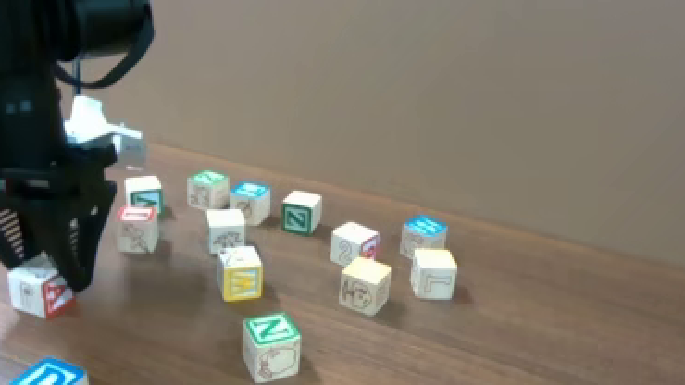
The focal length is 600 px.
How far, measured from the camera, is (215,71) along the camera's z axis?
710 millimetres

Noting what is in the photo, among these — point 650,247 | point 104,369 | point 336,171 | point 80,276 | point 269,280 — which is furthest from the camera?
point 336,171

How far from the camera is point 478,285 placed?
1.658ft

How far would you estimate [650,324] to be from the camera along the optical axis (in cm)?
47.0

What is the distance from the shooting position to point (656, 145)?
0.55 m

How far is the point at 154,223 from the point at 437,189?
11.59 inches

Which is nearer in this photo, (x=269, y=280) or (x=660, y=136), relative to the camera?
(x=269, y=280)

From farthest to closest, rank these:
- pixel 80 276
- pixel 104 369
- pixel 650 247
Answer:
pixel 650 247 → pixel 80 276 → pixel 104 369

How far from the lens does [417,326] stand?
0.45m

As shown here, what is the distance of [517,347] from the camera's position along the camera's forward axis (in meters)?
0.43

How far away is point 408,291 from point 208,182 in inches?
9.15

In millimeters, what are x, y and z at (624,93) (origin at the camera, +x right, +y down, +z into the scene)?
(257, -90, 542)

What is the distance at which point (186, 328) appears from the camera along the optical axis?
42.3 cm

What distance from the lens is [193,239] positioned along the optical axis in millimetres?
544

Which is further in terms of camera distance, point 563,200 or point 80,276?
point 563,200

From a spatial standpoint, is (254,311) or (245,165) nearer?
(254,311)

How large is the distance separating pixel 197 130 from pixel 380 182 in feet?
0.80

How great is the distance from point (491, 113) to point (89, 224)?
1.252 ft

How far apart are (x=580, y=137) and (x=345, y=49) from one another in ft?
0.83

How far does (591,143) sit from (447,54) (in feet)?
0.54

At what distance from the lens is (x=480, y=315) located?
1.529 feet

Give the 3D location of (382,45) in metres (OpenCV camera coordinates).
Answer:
(0.041, -0.150, 0.619)

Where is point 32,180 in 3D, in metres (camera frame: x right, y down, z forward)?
(-0.186, -0.007, 0.364)
